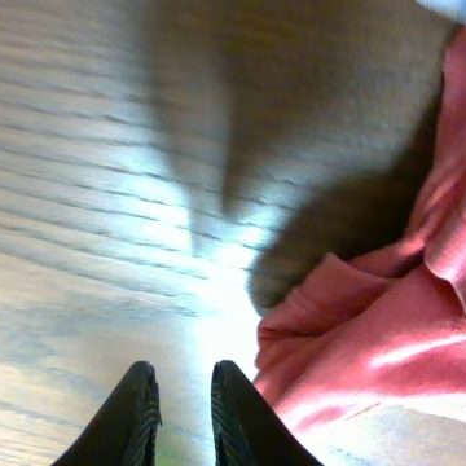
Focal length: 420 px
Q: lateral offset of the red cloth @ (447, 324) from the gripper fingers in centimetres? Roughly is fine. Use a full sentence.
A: Measured left/right from the fingertips, the red cloth sits 6 centimeters to the right.
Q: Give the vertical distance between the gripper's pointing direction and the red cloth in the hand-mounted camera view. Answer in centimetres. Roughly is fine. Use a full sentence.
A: Aligning the fingers with the red cloth, as seen in the wrist camera, takes a vertical move of 1 centimeter up.
